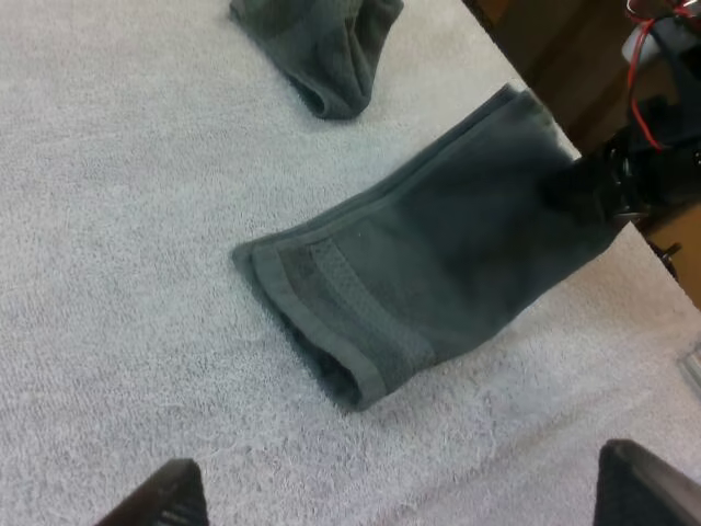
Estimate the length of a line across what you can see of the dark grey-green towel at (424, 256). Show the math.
Physical size ≈ 18.3 cm
Edges: (295, 333), (537, 189)
Size in the image = √((537 − 295)² + (333 − 189)²) = 282 px
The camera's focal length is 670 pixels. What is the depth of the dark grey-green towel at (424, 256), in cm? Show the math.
Depth = focal length × physical size / size in the image = 670 × 18.3 / 282 = 43.5 cm
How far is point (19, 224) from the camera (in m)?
0.351
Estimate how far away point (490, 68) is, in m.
0.616
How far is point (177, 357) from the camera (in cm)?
34.9
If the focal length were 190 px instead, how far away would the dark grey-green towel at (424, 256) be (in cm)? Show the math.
Depth = focal length × physical size / size in the image = 190 × 18.3 / 282 = 12.3 cm
